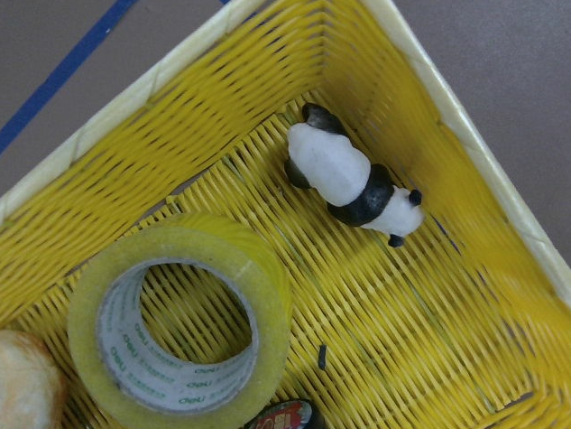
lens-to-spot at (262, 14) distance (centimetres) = 17.8
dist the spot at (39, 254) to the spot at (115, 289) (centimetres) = 5.4
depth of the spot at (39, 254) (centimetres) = 22.4
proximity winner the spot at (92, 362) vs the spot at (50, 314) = spot at (92, 362)
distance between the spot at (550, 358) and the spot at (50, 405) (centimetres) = 27.4
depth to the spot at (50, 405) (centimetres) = 23.4
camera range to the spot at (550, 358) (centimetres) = 21.7
